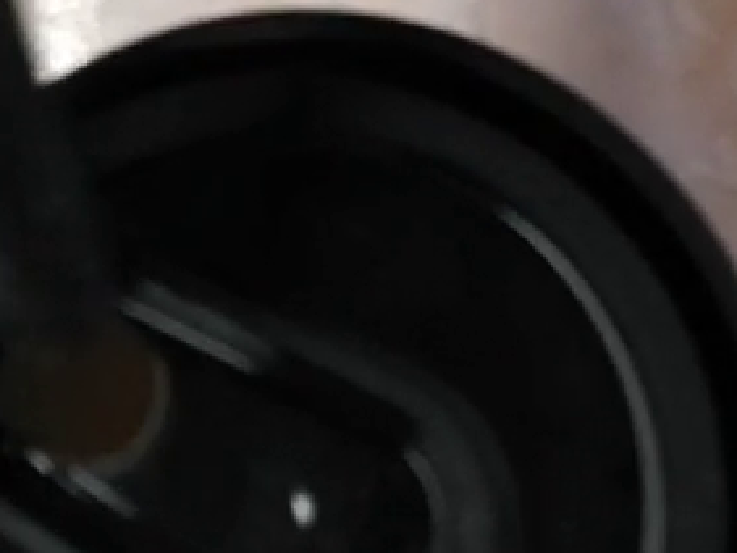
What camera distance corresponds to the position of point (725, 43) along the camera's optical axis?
0.24 meters

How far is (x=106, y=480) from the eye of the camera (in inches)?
4.42

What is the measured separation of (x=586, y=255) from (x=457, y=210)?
0.01m

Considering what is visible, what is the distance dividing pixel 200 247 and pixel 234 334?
0.01 meters

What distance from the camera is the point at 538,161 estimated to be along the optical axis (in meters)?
0.12

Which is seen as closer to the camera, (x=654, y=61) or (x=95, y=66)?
(x=95, y=66)

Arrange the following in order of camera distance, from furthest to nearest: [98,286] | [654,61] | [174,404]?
[654,61] → [174,404] → [98,286]

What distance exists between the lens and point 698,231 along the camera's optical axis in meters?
0.12

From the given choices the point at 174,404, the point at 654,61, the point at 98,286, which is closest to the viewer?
the point at 98,286

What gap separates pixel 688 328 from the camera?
0.12 m

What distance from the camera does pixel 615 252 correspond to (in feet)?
0.38

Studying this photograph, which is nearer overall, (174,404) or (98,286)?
(98,286)

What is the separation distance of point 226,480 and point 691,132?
0.15m

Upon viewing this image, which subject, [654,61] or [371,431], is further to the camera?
[654,61]

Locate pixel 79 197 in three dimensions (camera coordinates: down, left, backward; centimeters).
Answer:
(-0.5, 1.9, -8.7)

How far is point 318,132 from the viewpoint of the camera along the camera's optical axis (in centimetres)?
12.0

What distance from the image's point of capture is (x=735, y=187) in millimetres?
234

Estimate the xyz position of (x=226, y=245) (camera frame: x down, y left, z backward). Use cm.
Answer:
(-0.3, 1.3, -11.8)

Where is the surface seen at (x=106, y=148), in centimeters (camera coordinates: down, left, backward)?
(-1.1, 2.4, -11.8)

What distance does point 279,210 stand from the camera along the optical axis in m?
0.12

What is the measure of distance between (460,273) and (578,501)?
22 mm

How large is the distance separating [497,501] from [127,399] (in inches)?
1.25

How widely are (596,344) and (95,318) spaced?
4.4cm
